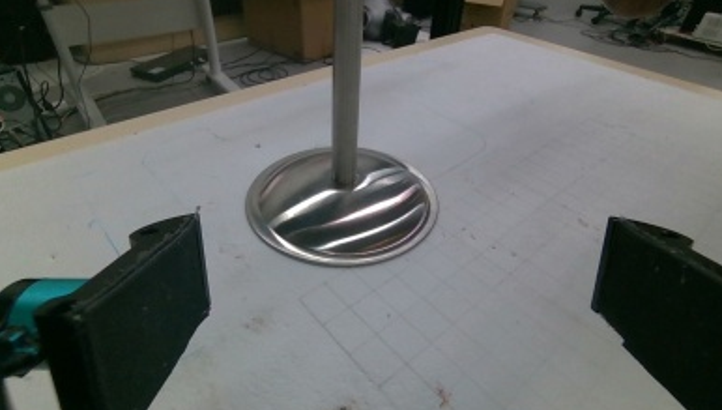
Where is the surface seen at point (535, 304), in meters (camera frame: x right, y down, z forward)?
(0.108, 0.062, 0.251)

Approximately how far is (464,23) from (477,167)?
2.57m

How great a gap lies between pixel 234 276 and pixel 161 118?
0.24m

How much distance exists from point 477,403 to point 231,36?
269.5 centimetres

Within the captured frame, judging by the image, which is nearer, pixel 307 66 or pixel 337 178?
pixel 337 178

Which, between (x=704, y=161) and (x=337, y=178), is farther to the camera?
(x=704, y=161)

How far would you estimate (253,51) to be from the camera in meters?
2.39

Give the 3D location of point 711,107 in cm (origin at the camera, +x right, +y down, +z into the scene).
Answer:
(43.8, -12.1, 50.6)

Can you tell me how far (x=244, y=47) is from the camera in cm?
244.3

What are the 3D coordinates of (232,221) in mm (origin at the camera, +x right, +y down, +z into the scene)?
(-94, 12, 299)

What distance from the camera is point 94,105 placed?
1619mm

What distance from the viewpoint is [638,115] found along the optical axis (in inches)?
18.70

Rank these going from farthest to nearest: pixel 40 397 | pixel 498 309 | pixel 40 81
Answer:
pixel 40 81, pixel 498 309, pixel 40 397

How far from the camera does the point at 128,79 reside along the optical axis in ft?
6.63

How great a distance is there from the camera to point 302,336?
0.23m

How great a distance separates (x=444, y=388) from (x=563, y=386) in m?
0.06

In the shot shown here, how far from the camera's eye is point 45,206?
302mm

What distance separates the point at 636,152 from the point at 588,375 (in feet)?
0.93

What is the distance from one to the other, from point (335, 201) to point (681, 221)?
27.6 cm

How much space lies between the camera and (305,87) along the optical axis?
498 mm

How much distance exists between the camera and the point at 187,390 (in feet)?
0.65

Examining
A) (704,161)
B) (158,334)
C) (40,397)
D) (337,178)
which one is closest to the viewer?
(158,334)

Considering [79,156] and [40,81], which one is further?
[40,81]
